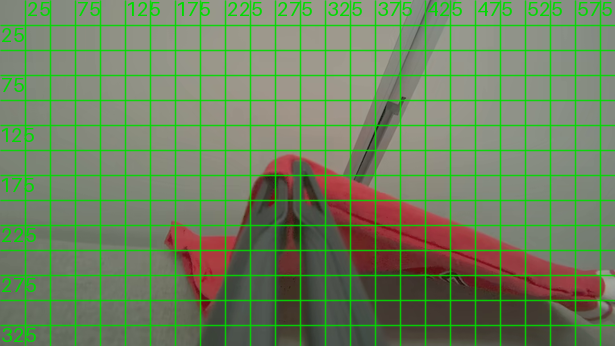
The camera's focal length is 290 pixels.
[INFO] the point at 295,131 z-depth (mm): 485
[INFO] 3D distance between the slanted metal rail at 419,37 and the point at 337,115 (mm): 180
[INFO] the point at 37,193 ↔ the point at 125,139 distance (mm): 188
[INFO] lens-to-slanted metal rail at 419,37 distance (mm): 449
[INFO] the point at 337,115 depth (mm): 485
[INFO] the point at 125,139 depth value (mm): 435
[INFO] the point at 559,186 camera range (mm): 664
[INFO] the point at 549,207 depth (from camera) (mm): 690
